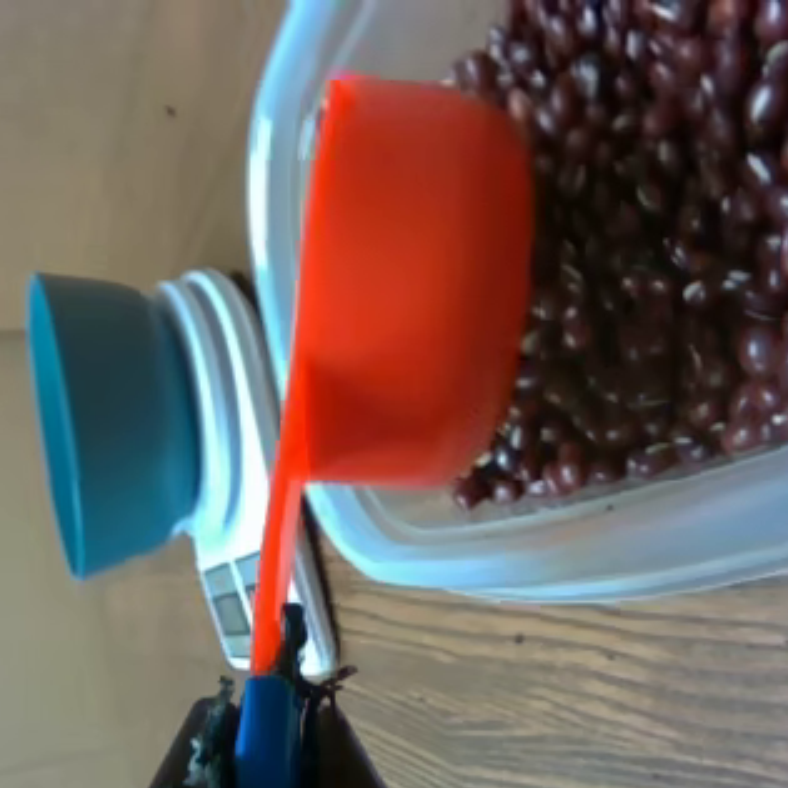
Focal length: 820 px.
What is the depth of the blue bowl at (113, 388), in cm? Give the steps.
Actual span ~ 13.7 cm
Edges: (97, 282), (138, 554)
Span in the image = sqrt((138 - 97)**2 + (554 - 282)**2) = 275 px
Distance = focal length * actual span / span in the image = 820 * 13.7 / 275 = 40.9 cm
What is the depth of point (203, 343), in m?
0.392
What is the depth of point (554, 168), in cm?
14.5
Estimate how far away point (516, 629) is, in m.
0.245
